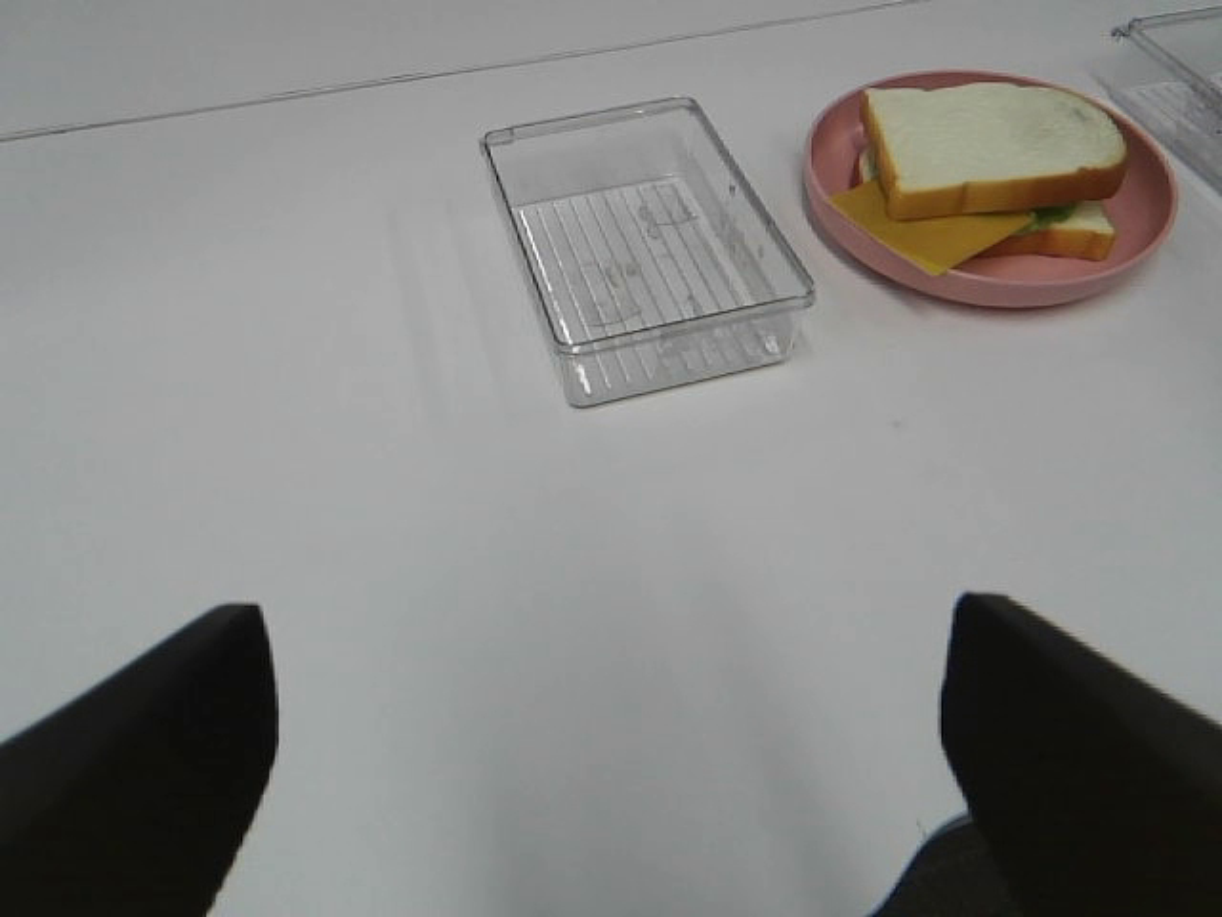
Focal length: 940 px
- in camera coordinates (x forward, y left, z up), what is the position of the slice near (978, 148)? use meters.
= (0.530, -0.207, 0.150)
- Output the position of the cheese relative to the camera: x, y, z in meters, axes x forward, y left, z up.
= (0.516, -0.179, 0.094)
